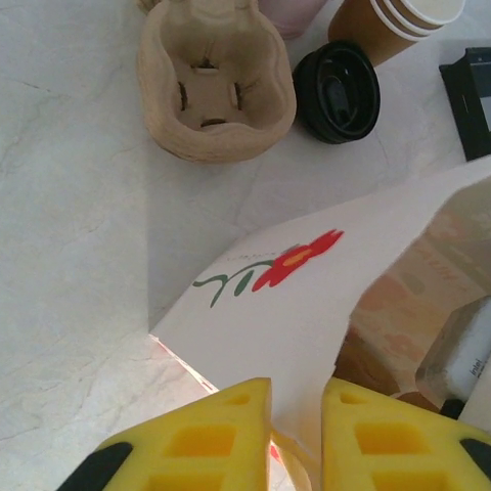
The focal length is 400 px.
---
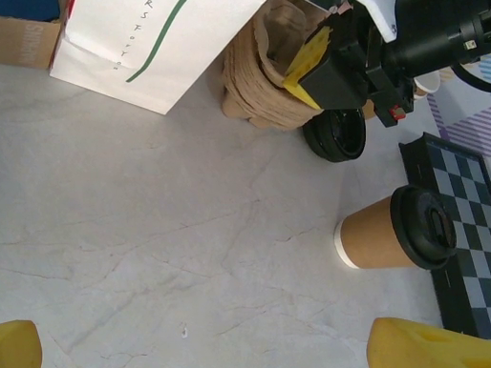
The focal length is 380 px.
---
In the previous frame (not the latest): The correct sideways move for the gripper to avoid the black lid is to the left.
